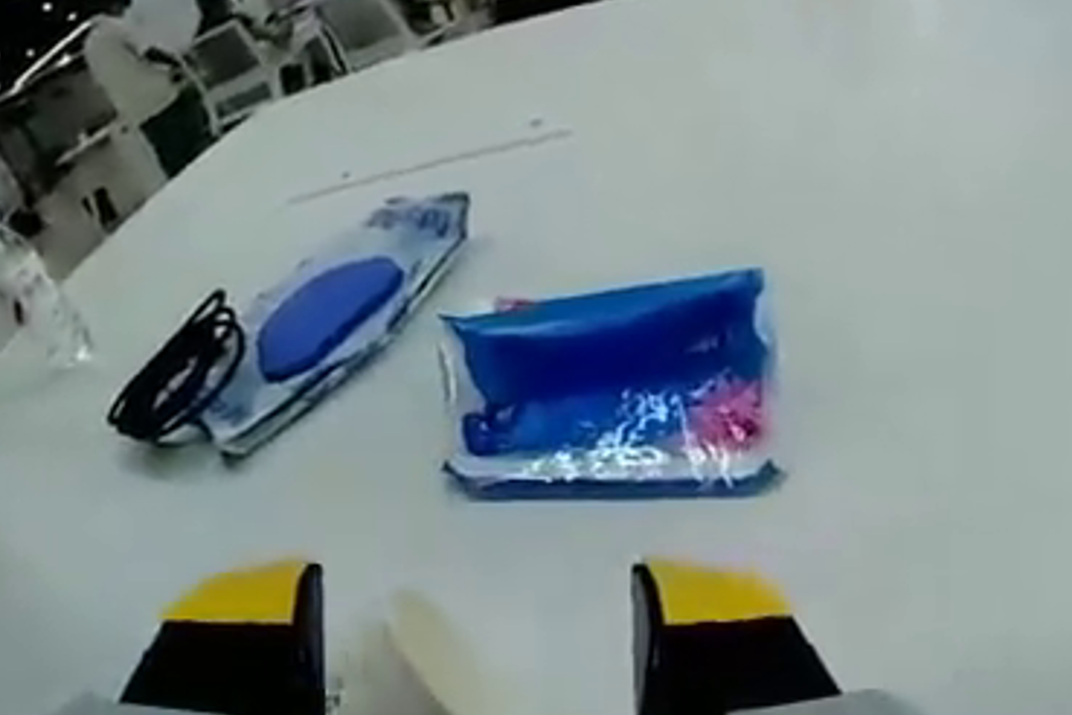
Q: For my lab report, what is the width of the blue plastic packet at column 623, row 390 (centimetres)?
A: approx. 7.6 centimetres
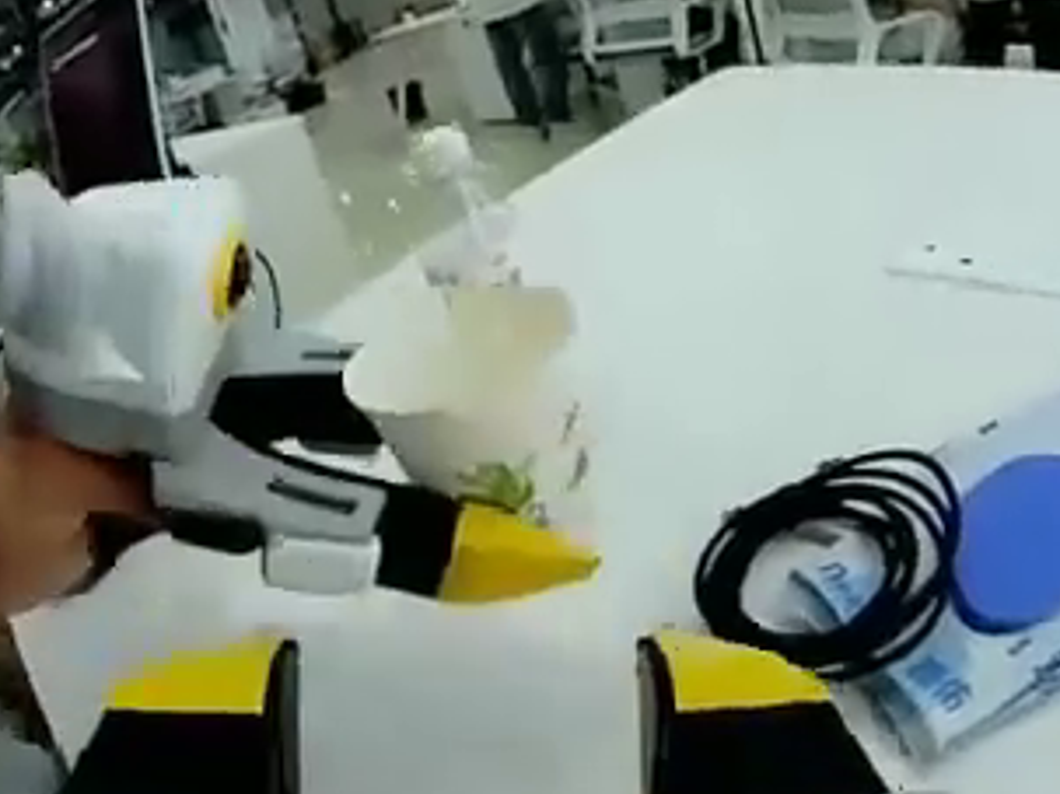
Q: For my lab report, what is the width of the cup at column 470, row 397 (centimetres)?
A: approx. 6.4 centimetres
